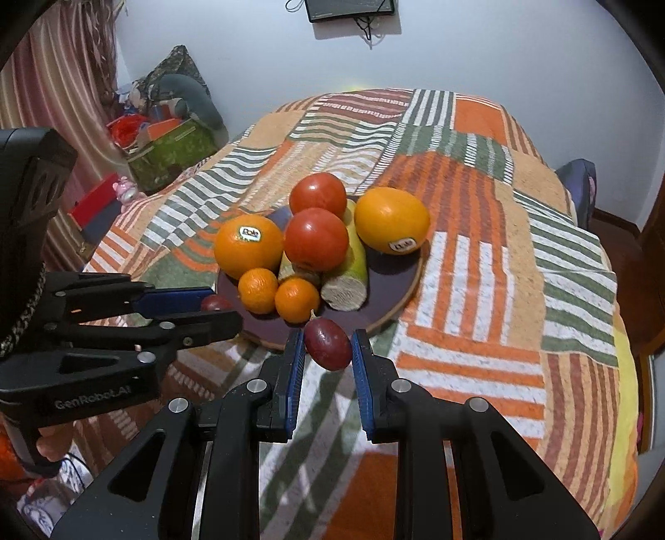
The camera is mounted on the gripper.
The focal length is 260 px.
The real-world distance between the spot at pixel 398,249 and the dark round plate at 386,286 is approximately 3 cm.
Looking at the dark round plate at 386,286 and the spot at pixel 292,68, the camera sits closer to the dark round plate at 386,286.
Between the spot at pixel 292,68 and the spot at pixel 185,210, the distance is 118 cm.
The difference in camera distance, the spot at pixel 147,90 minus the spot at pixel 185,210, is 64 cm.
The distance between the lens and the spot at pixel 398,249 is 19 cm.
